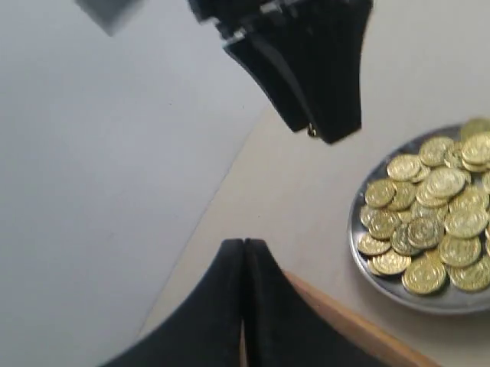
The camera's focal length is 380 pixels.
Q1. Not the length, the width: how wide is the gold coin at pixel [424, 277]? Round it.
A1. 4cm

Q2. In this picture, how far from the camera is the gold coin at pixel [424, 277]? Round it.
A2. 33cm

